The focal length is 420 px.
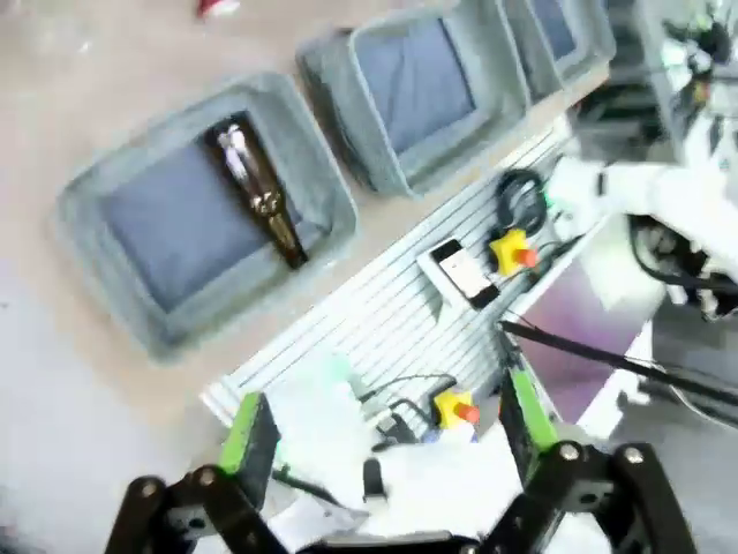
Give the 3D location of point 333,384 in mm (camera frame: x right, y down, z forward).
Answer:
(-63, 180, 727)

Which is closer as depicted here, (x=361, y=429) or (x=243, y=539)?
(x=243, y=539)

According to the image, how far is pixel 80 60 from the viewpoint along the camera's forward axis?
0.337 metres

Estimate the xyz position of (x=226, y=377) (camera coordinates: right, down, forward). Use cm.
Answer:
(-23.5, 15.6, 65.1)

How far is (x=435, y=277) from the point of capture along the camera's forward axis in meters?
0.787

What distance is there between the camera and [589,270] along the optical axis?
1011 mm

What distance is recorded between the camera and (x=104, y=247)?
1.277 feet

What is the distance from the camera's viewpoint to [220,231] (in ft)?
1.536

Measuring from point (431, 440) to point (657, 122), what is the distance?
1.737 metres

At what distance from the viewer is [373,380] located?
79.7 cm

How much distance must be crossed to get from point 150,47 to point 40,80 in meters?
0.135

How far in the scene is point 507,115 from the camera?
0.605 m

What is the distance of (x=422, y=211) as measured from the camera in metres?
0.624

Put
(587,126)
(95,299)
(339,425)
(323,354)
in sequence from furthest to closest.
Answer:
(587,126), (323,354), (339,425), (95,299)

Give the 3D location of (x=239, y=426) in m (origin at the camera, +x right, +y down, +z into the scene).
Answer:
(-0.040, 0.044, 0.121)

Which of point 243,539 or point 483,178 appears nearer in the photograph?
point 243,539

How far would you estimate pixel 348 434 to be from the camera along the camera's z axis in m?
0.605

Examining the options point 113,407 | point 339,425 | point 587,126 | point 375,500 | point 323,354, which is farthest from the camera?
point 587,126

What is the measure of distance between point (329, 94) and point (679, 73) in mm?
1736

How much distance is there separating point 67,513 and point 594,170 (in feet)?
6.880

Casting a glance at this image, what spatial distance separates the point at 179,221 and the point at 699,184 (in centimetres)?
89.3

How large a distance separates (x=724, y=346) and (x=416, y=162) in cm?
338.3
